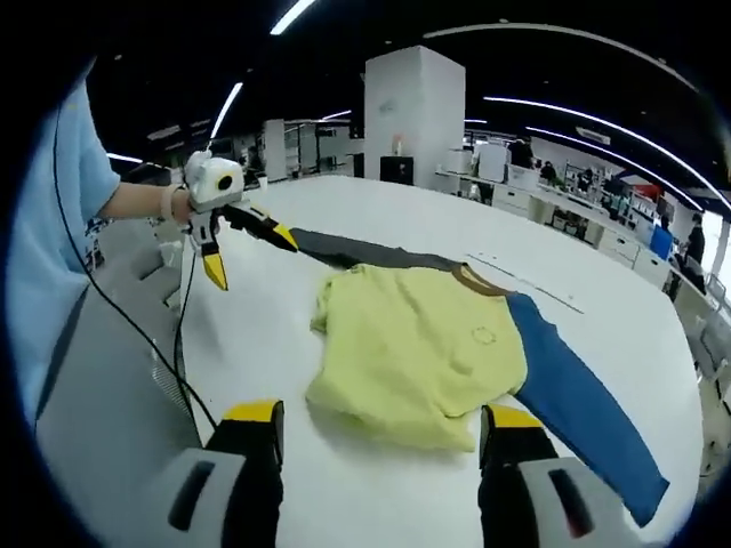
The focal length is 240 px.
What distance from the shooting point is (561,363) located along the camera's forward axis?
0.244 meters

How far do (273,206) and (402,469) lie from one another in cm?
101.5

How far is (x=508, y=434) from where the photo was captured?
0.072 metres

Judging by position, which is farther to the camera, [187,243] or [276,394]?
[187,243]

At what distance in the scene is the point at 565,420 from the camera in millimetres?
175

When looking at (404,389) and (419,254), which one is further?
(419,254)

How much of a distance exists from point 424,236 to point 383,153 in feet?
8.639

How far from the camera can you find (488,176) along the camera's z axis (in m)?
2.058

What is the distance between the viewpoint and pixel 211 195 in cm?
24.4

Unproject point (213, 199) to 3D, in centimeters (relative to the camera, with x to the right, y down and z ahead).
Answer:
(-22.0, -12.2, 24.8)

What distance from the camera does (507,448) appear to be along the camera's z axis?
6.5 cm

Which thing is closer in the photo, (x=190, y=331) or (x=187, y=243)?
(x=190, y=331)

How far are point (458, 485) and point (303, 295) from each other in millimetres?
333

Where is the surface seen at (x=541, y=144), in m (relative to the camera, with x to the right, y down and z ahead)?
(4.087, -3.666, 4.122)

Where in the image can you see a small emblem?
(480, 336)

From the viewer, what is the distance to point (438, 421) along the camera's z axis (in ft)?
0.519

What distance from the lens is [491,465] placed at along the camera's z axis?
2.43 inches

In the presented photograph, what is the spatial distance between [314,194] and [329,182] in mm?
437
